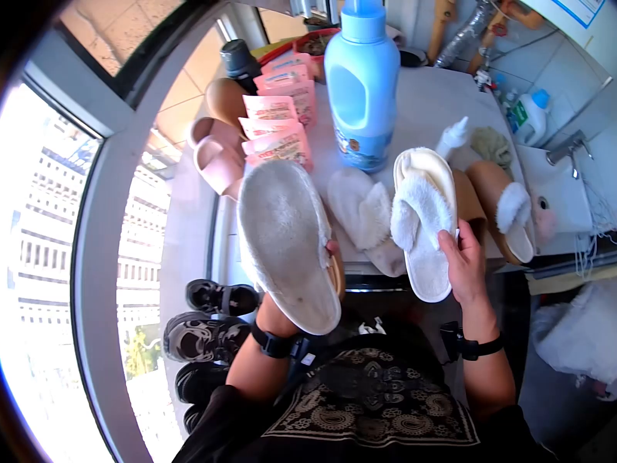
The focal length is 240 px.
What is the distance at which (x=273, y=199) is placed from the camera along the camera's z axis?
0.291 metres

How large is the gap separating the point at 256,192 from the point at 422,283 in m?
0.282

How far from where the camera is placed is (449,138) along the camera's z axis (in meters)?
0.355

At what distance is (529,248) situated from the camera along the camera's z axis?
0.344 m

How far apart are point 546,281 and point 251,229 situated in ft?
4.924

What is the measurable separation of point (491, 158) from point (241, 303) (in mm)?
695

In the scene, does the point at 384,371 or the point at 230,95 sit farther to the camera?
the point at 230,95

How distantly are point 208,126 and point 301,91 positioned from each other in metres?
0.271

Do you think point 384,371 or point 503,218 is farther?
point 503,218

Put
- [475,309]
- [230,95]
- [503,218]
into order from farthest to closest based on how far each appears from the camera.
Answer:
[230,95] > [503,218] > [475,309]

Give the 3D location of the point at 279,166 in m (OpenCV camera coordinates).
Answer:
(-0.039, -0.084, 0.296)

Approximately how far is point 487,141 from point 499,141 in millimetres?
35

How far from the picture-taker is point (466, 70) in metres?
0.513

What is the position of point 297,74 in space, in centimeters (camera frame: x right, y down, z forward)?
(-3.5, -32.9, 41.7)

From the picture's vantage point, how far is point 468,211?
0.343 m

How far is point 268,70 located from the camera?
41.6 centimetres

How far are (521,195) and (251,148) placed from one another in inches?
20.27

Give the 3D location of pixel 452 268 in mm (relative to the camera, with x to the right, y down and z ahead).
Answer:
(199, 50, 282)

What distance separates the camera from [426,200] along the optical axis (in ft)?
0.976

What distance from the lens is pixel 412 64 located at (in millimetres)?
558

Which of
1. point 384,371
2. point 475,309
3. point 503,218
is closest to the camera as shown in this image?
point 475,309

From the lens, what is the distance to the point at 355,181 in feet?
1.496
